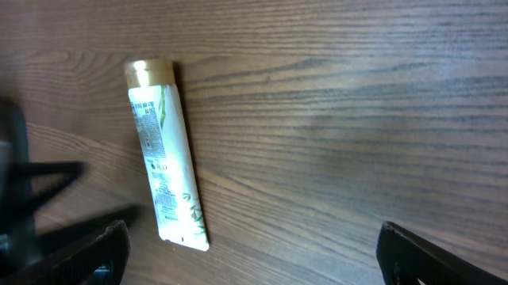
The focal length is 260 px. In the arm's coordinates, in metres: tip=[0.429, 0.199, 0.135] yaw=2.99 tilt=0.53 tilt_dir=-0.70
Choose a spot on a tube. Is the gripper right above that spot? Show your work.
Tube: at (154, 97)
Spot straight below the gripper: (325, 158)
Offset right in the picture ≈ -0.162 m
Offset up in the picture ≈ 0.050 m
Picture right, in the arm's axes = (cos(yaw), sin(yaw)) = (cos(2.99), sin(2.99)) = (-0.989, 0.151)
Picture up, in the arm's axes = (-sin(yaw), cos(yaw)) = (-0.151, -0.989)
Move = offset right × picture right + offset up × picture up = -0.162 × (-0.989, 0.151) + 0.050 × (-0.151, -0.989) = (0.153, -0.074) m
Target = tip + move = (0.429, 0.199) + (0.153, -0.074) = (0.582, 0.125) m
Distance to move = √(0.153² + (-0.074)²) = 0.170 m
Lined up (within 0.02 m)? 0.170 ≥ 0.02, so no
